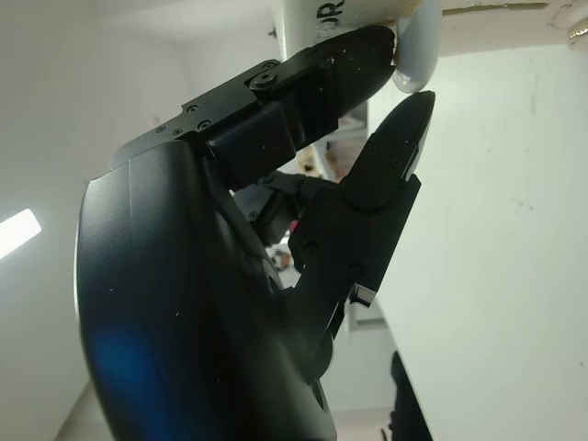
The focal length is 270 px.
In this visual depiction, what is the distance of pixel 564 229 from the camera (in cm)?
19.0

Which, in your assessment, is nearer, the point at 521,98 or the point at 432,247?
the point at 521,98

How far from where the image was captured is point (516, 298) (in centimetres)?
24.7

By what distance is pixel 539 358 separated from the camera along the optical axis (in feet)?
0.756

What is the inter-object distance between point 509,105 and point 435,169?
138 mm

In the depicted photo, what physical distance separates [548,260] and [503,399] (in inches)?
7.40

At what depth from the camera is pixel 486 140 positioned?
248 mm

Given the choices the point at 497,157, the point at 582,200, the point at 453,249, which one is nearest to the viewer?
the point at 582,200

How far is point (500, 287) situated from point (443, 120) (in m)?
0.187

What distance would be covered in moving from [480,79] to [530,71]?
55 millimetres

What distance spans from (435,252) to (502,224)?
15.4cm

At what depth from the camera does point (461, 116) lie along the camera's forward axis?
0.279 meters

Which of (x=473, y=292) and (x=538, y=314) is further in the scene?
(x=473, y=292)

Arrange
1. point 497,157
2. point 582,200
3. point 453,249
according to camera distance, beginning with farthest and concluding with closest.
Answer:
point 453,249, point 497,157, point 582,200

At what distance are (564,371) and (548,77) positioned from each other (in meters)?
0.222

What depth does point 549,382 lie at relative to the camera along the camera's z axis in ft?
0.728

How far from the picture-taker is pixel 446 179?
0.327m

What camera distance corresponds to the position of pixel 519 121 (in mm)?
208

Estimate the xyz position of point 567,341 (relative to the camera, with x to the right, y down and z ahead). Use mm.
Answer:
(214, 98, 201)

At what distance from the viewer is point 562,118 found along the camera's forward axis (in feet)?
0.572

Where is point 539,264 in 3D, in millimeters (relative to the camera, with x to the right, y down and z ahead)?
(202, 41, 215)

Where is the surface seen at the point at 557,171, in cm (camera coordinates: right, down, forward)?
(18.8, -2.9, 18.6)

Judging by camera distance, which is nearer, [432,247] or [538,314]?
[538,314]
